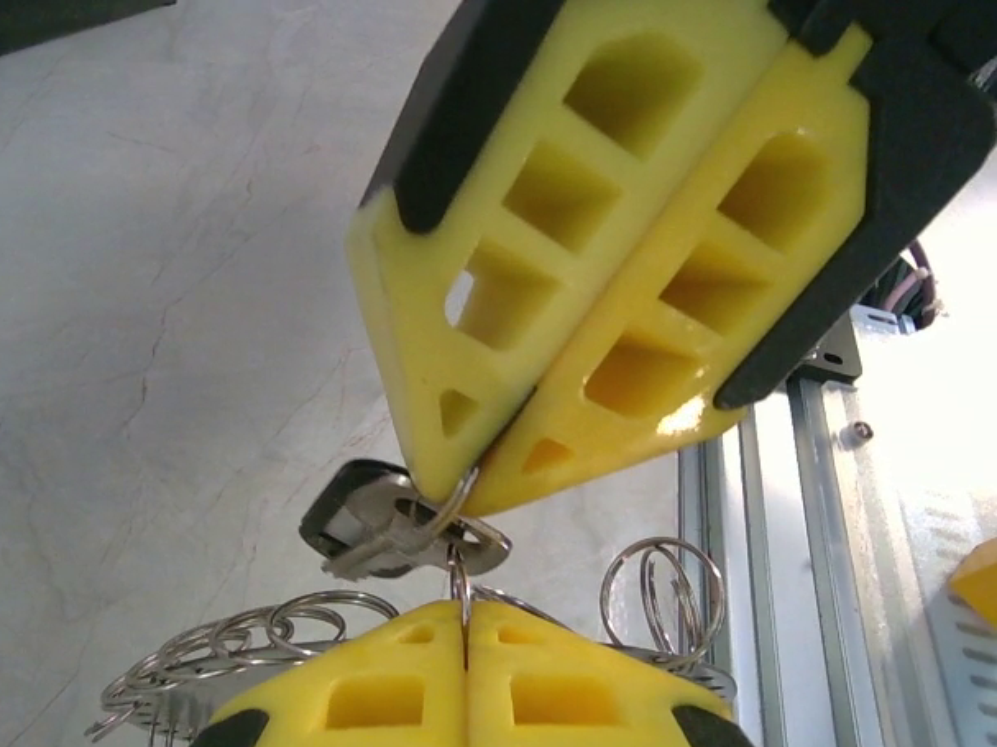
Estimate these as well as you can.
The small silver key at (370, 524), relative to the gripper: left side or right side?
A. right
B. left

B. left

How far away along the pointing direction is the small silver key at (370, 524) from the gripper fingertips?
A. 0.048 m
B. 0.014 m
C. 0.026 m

B. 0.014 m

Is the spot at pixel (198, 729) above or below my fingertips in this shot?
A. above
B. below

B. below

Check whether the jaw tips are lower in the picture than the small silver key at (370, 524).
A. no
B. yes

B. yes

